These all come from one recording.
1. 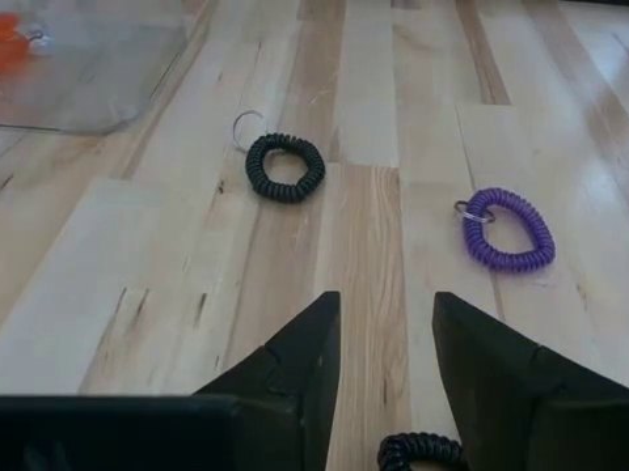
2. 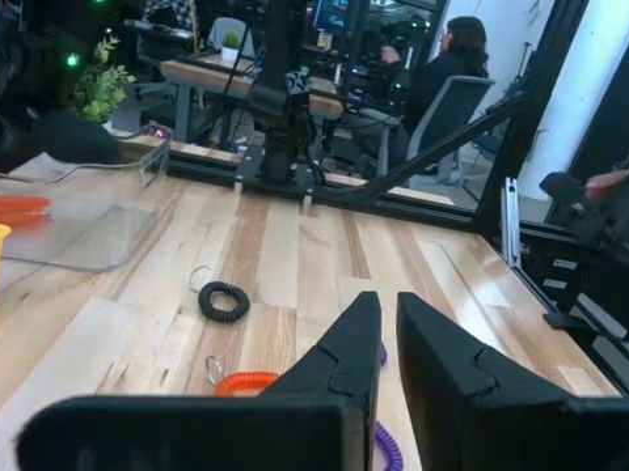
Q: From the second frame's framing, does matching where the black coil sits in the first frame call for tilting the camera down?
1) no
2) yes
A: 2
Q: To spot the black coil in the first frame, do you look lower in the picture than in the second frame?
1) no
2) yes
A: 1
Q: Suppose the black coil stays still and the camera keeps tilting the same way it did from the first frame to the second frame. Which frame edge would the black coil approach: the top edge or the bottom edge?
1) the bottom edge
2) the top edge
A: 1
